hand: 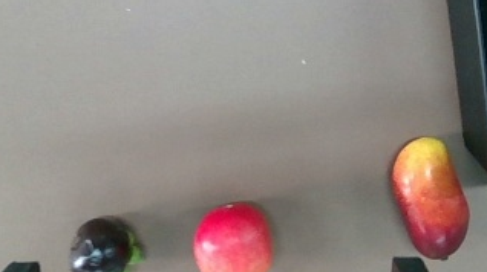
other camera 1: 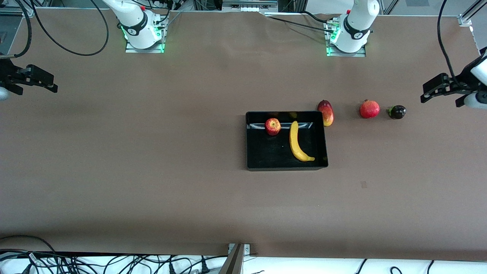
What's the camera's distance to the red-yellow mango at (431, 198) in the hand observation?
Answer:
55.9 cm or so.
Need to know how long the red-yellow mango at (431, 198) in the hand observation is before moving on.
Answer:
About 11.2 cm, I think.
